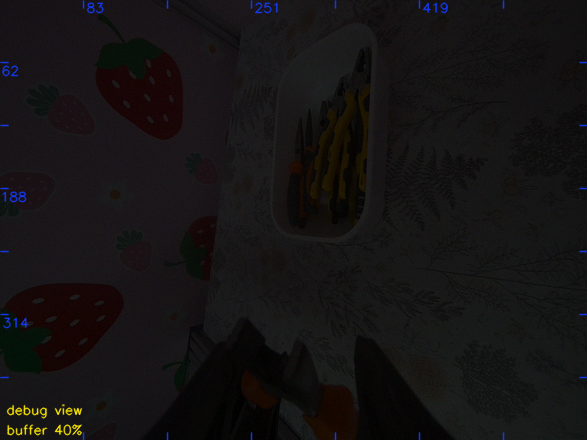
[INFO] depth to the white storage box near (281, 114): 37.4 cm
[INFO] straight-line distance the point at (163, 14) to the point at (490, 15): 60.7 cm
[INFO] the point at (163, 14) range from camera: 53.4 cm
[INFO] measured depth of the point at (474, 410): 24.4 cm
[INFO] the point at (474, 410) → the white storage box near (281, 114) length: 39.9 cm
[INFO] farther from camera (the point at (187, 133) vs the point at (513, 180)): the point at (187, 133)
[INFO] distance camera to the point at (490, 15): 24.9 cm
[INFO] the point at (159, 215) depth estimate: 59.3 cm
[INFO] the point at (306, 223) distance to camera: 38.0 cm
